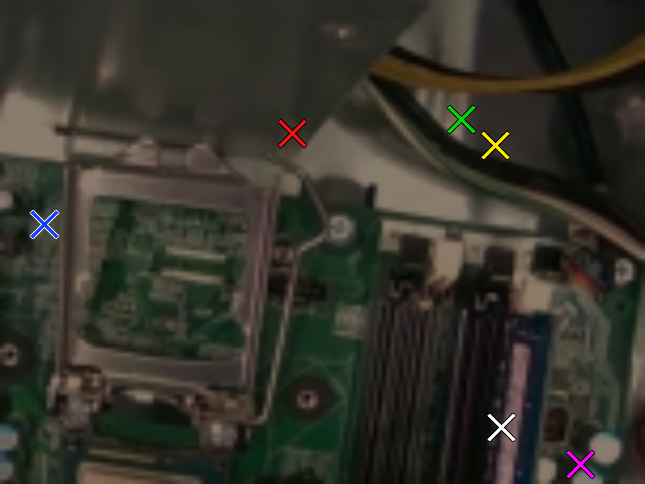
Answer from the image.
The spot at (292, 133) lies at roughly 14.8cm from the camera.
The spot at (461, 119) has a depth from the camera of 21.5cm.
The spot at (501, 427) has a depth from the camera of 19.3cm.
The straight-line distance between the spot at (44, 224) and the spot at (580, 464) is 14.8cm.
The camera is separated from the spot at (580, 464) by 20.6cm.
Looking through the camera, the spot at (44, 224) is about 19.4cm away.
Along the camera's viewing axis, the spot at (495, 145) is 21.6cm out.
